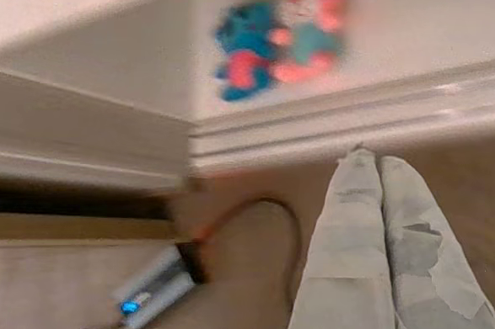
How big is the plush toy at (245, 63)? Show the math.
True size ≈ 17.0 cm
Endpoints: (244, 5), (246, 97)
Size in the image = √((246 − 244)² + (97 − 5)²) = 92 px
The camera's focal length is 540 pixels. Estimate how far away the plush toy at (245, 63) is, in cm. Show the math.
Distance from the camera = focal length × true size ÷ size in the image = 540 × 17.0 ÷ 92 = 99.8 cm
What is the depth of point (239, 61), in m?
1.007
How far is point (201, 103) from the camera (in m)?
1.141
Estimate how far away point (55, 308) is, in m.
1.441
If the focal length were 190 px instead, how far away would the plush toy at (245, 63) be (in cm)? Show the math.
Distance from the camera = focal length × true size ÷ size in the image = 190 × 17.0 ÷ 92 = 35.1 cm
